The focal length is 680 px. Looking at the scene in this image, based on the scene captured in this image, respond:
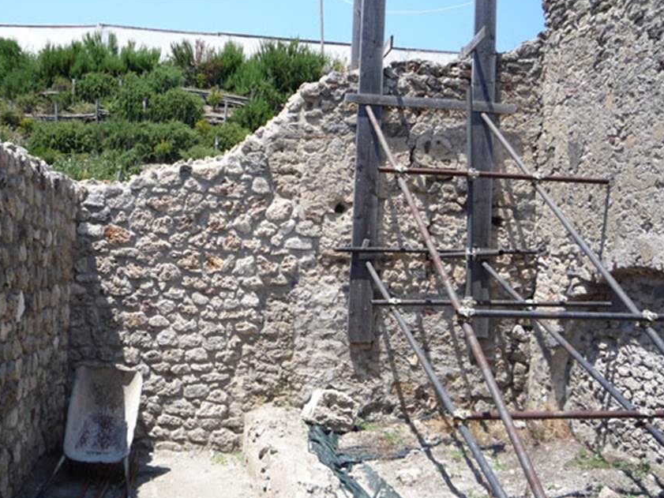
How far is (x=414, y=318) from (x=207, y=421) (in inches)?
72.4

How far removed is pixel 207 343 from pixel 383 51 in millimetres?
2668

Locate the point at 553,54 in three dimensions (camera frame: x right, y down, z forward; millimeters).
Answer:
(1746, -1534, 5468)

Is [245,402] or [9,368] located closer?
[9,368]

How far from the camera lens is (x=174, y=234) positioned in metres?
5.30

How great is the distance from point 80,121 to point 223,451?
1092 cm

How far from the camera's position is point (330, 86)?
17.5 feet

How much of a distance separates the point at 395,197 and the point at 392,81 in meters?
0.92

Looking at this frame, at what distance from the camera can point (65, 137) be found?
13.4m

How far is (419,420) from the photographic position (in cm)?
534

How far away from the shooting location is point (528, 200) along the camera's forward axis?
5.62 metres

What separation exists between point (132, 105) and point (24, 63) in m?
3.58

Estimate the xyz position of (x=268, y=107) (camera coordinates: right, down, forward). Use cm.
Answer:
(-143, -318, 1535)

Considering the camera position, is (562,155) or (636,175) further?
(562,155)

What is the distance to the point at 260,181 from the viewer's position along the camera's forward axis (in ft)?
17.4

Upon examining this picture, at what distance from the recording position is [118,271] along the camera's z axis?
532cm

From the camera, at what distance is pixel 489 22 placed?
5.56 metres

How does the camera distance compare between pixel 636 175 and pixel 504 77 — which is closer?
pixel 636 175

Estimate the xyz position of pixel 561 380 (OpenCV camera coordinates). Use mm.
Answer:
(1774, 1014, 5271)

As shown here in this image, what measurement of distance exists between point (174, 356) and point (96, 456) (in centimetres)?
94

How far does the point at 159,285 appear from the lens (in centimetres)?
531
